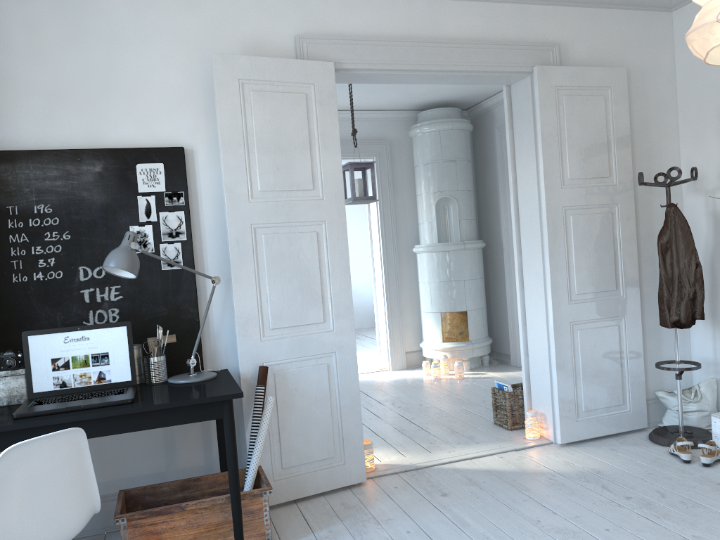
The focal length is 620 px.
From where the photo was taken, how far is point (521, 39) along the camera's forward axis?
3.83 meters

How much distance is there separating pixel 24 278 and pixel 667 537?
10.2 feet

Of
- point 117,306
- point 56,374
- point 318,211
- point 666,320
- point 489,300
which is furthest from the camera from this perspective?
point 489,300

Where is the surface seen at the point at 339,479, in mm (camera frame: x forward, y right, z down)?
(3422, -114, 1085)

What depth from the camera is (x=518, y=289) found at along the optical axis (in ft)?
13.7

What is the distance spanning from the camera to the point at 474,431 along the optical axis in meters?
4.35

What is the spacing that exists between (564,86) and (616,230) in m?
0.96

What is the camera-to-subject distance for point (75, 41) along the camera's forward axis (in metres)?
3.08

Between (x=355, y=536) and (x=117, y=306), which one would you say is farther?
(x=117, y=306)

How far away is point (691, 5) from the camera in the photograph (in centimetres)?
403

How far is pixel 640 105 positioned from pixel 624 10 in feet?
2.03

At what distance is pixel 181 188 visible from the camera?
319 cm

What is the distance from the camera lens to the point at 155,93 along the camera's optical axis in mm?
3193

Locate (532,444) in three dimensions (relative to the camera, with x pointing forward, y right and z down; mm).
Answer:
(3935, 1090, 1031)

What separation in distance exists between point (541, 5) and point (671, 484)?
2.87 meters

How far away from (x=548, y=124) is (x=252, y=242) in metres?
1.95

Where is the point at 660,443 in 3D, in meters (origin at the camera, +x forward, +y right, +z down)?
(3.77, 1.82, 0.98)

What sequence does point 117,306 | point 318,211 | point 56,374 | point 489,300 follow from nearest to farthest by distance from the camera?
point 56,374, point 117,306, point 318,211, point 489,300

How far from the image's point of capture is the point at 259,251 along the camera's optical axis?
3225 mm

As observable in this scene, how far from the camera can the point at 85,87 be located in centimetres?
309

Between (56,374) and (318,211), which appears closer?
(56,374)

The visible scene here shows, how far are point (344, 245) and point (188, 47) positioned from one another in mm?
1314

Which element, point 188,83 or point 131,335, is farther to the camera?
point 188,83
